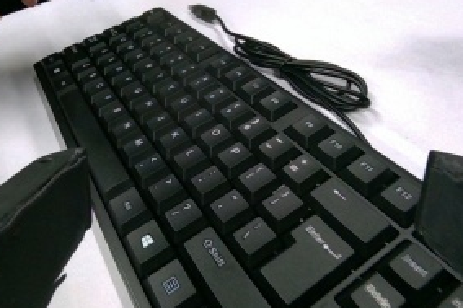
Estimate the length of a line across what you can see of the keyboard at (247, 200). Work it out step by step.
True size: about 13.1 cm
Edges: (114, 259), (371, 146)
Apparent size = sqrt((371 - 114)^2 + (259 - 146)^2) = 281 px
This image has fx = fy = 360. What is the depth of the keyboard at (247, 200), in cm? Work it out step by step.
Depth = focal length * true size / apparent size = 360 * 13.1 / 281 = 16.8 cm
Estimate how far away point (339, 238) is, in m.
0.139
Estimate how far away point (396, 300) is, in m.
0.119
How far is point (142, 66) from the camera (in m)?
0.262
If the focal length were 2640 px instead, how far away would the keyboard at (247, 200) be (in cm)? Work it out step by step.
Depth = focal length * true size / apparent size = 2640 * 13.1 / 281 = 123.1 cm
